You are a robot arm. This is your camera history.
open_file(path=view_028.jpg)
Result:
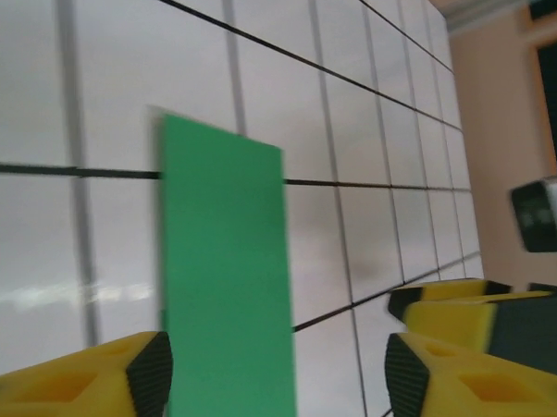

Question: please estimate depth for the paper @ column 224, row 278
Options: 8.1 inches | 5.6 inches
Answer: 8.1 inches

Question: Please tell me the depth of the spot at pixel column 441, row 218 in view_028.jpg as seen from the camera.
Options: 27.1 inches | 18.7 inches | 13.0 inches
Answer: 18.7 inches

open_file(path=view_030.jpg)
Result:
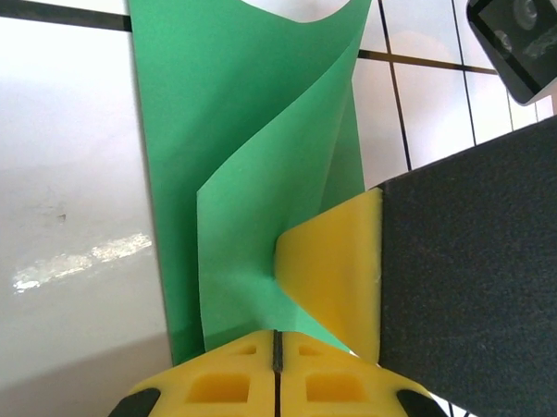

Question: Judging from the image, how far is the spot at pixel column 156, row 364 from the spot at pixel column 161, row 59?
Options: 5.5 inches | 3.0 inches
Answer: 3.0 inches

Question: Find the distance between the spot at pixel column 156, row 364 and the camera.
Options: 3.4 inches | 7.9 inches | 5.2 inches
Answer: 3.4 inches

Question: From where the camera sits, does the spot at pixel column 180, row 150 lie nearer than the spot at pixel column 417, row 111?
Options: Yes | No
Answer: Yes

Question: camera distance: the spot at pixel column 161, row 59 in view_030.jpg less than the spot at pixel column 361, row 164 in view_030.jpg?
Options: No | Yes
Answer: Yes

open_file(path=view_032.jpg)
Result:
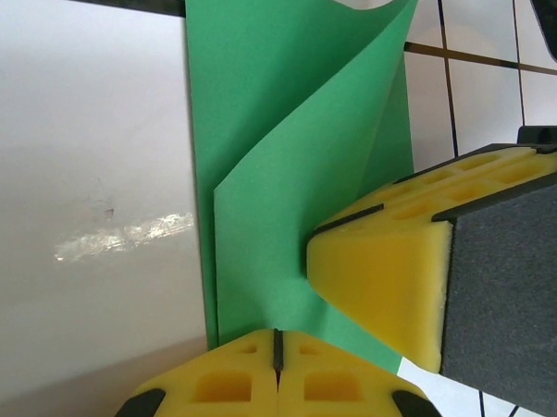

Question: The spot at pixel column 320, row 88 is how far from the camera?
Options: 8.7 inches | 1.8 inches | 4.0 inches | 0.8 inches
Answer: 4.0 inches

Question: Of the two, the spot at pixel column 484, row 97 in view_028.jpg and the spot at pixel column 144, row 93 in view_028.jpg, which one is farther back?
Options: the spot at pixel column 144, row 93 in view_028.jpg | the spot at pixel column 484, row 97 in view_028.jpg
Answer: the spot at pixel column 484, row 97 in view_028.jpg

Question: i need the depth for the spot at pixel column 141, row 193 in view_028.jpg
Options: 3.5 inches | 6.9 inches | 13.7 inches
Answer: 6.9 inches

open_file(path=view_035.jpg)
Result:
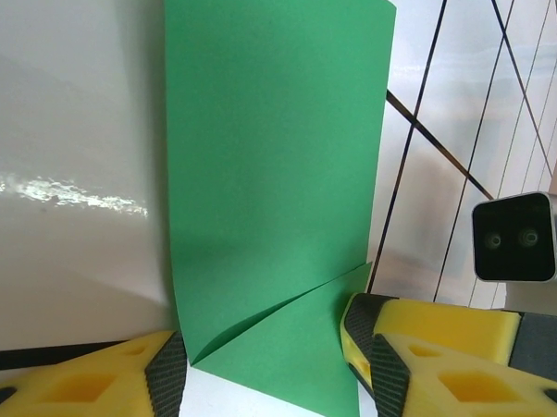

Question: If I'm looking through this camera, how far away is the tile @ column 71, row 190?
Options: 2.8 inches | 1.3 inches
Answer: 2.8 inches

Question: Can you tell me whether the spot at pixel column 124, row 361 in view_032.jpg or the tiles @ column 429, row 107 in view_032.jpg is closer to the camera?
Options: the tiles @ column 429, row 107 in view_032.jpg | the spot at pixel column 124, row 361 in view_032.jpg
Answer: the spot at pixel column 124, row 361 in view_032.jpg

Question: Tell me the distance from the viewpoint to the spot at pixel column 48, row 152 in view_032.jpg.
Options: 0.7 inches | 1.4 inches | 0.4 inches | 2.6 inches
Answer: 2.6 inches

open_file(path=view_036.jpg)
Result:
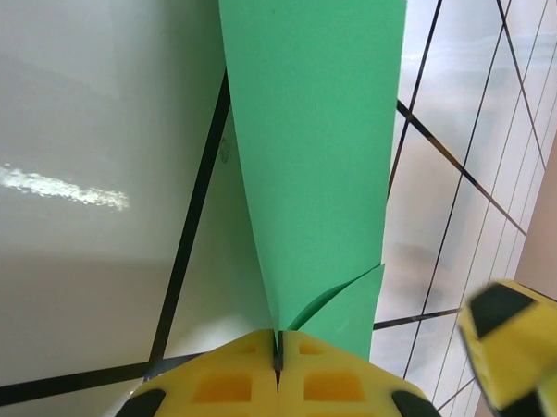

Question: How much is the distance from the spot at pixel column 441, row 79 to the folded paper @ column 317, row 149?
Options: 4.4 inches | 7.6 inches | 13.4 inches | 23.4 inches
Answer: 4.4 inches

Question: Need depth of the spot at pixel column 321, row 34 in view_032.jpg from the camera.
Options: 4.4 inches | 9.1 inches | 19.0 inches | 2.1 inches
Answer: 4.4 inches

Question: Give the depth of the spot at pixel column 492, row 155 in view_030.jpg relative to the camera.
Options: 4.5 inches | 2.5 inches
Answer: 2.5 inches

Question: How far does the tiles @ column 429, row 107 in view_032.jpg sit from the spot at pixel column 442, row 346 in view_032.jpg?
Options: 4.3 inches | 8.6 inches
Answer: 4.3 inches

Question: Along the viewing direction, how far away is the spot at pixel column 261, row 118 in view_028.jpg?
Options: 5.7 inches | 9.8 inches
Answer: 9.8 inches

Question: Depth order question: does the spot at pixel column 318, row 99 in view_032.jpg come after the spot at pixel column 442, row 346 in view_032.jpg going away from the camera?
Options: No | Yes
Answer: Yes

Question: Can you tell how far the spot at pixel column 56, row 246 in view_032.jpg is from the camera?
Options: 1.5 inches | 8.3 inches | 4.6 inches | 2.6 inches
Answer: 2.6 inches

